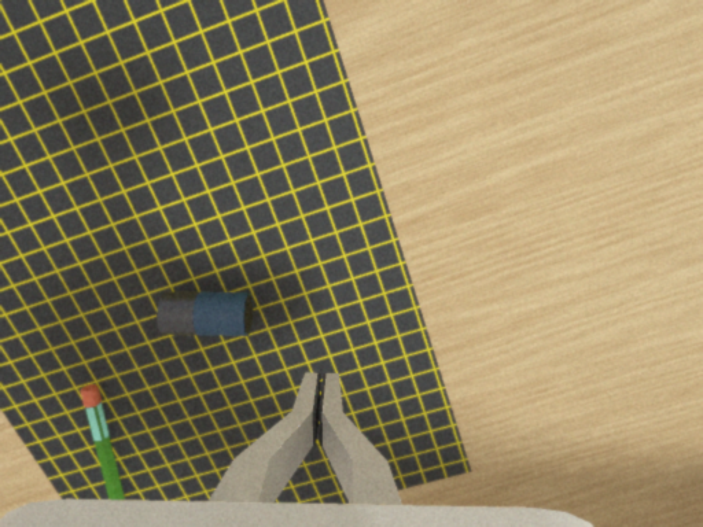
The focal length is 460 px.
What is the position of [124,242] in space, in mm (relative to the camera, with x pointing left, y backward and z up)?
(136, -276, 13)

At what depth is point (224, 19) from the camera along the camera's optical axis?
23.8 centimetres

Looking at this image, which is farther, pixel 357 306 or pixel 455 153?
pixel 357 306

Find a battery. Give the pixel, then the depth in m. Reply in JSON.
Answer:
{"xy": [205, 313], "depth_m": 0.264}

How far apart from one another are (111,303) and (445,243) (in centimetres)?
21.0

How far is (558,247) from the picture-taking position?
0.905 feet

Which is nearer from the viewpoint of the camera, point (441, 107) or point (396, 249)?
point (441, 107)

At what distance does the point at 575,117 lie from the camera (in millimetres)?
252

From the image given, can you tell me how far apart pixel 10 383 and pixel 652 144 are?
425 mm

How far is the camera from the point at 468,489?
1.099 ft

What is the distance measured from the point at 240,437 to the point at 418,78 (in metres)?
0.258

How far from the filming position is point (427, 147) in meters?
0.258

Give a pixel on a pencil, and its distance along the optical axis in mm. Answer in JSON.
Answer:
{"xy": [102, 441], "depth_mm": 312}

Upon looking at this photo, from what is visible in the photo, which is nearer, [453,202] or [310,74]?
[310,74]

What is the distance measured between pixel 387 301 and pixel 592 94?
0.530ft

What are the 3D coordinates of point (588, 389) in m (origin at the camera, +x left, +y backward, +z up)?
(-0.158, -0.307, -0.084)

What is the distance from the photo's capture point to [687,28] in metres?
0.238

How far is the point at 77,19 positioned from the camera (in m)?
0.238

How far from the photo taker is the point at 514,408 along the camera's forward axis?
312 millimetres
